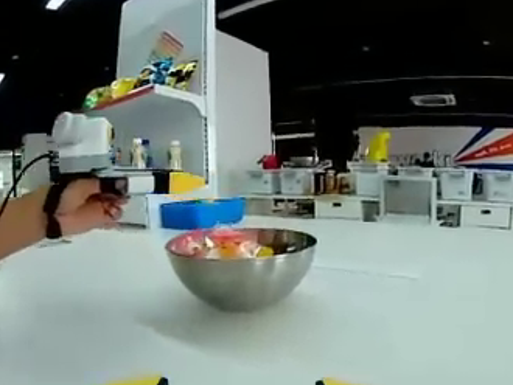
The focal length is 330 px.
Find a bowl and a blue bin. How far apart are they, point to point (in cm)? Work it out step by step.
Bowl: at (241, 284), depth ≈ 35.5 cm
Blue bin: at (204, 213), depth ≈ 110.2 cm
Gap across the image ≈ 17.3 cm
Depth gap = 110.2 - 35.5 = 74.7 cm
Distance = √(gap across the image² + depth gap²) = √(17.3² + 74.7²) = 76.7 cm
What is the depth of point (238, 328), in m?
0.374
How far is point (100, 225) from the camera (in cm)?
42.1
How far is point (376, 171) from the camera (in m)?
2.303
